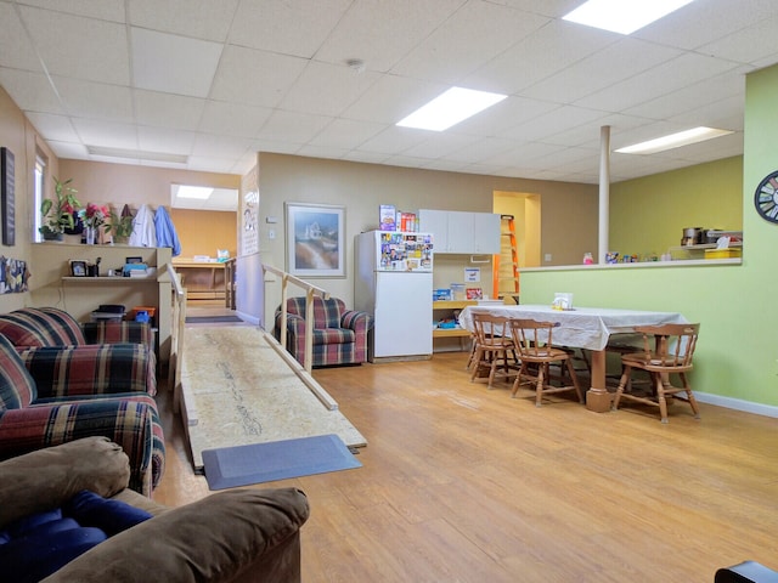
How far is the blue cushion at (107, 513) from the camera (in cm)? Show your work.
Edges: (62, 506), (152, 516)
Actual span ≈ 23.8 cm
Apparent span = √((152 - 62)² + (516 - 506)²) = 91 px
Focal length ≈ 490 px
Distance = focal length · actual span / apparent span = 490 · 23.8 / 91 = 128.2 cm
